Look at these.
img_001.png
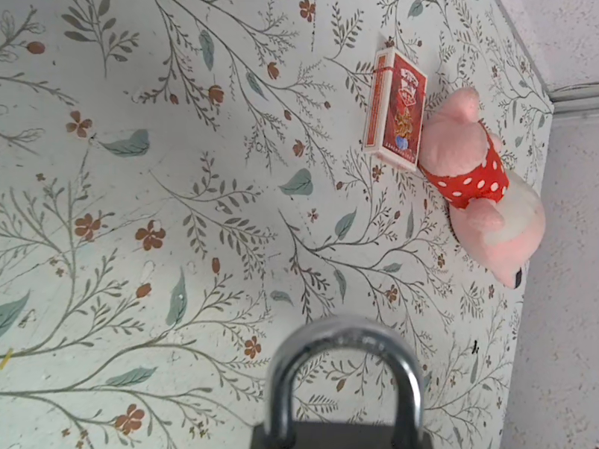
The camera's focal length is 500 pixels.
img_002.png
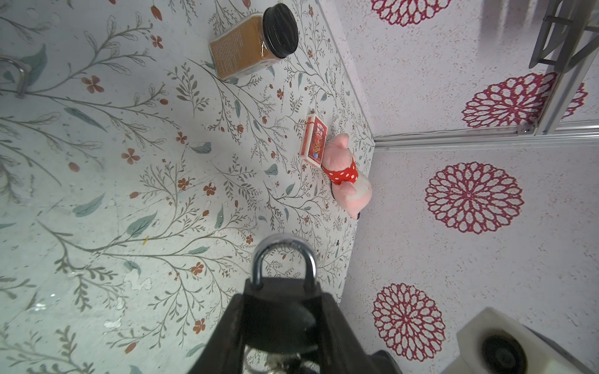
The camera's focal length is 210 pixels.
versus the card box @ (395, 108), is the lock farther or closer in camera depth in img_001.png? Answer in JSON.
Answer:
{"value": "closer"}
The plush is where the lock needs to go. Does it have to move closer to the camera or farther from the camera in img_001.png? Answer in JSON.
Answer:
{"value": "farther"}
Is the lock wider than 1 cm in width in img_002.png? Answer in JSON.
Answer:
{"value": true}
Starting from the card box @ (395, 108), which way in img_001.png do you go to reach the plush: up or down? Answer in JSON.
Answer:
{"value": "down"}
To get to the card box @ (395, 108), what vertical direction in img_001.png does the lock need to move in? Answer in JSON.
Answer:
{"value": "up"}
